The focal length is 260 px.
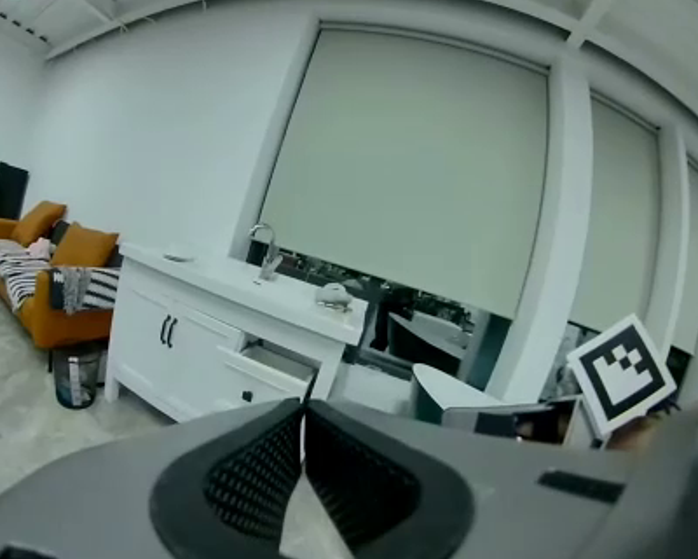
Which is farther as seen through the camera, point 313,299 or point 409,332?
point 409,332

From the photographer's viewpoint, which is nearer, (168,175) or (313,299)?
(313,299)

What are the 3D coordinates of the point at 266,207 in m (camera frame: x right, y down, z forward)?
(-0.496, -0.445, 1.510)

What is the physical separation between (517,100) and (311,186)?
4.661 feet

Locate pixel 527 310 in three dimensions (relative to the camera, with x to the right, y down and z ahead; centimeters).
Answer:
(94.9, 16.3, 130.7)

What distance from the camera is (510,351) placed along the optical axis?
1.34m

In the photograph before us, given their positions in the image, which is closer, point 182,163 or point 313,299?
point 313,299

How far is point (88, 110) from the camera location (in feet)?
4.88

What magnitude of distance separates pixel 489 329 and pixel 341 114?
1666mm

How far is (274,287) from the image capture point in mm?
1188

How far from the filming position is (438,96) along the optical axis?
1.41 meters

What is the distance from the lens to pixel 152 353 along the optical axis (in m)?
0.87

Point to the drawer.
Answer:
(271, 369)

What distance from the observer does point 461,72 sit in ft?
4.57

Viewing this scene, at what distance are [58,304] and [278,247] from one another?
1.22 meters

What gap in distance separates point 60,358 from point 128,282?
63.9 cm

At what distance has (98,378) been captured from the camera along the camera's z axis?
94.0 centimetres

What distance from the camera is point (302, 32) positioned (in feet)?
4.25
